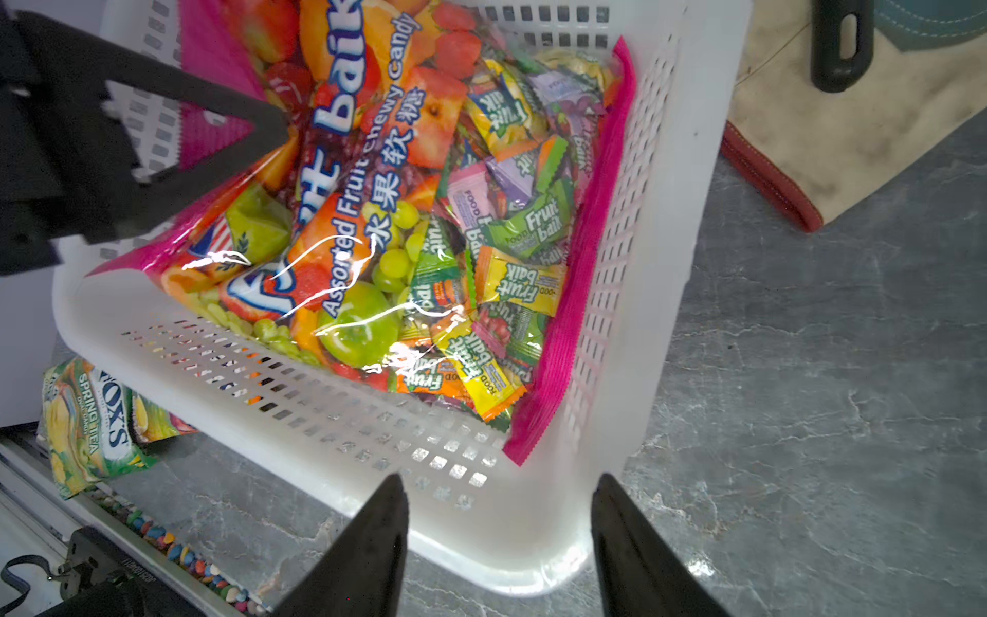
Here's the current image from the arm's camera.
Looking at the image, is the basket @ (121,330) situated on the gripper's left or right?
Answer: left
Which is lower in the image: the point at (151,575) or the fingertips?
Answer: the point at (151,575)
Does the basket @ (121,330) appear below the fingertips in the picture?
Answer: no
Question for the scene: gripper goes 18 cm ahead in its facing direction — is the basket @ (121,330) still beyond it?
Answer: no
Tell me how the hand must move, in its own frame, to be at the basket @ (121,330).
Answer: 22.9 cm left, then 2.1 cm down, then 11.6 cm forward
